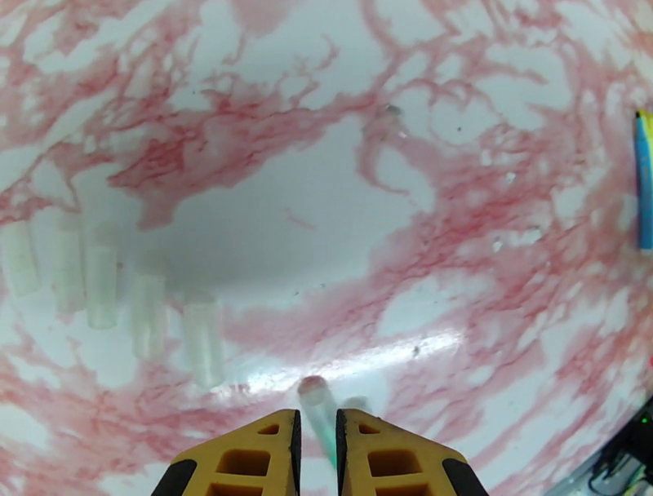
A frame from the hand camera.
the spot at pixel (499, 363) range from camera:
17.8 cm
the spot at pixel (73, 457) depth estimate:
14.3 cm
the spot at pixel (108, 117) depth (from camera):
12.3 cm
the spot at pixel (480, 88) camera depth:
14.9 cm
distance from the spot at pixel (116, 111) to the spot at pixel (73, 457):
20.6 cm
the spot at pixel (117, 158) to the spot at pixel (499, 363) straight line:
22.8 cm
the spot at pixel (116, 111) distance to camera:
12.3 cm
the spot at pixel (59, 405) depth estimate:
13.7 cm
